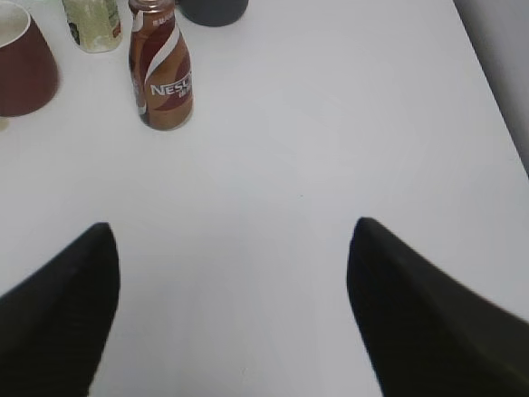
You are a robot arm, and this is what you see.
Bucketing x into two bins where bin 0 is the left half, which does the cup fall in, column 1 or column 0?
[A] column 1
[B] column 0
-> [B]
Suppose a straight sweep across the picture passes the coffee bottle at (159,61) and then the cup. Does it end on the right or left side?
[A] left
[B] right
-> [A]
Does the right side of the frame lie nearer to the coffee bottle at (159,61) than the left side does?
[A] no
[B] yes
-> [A]
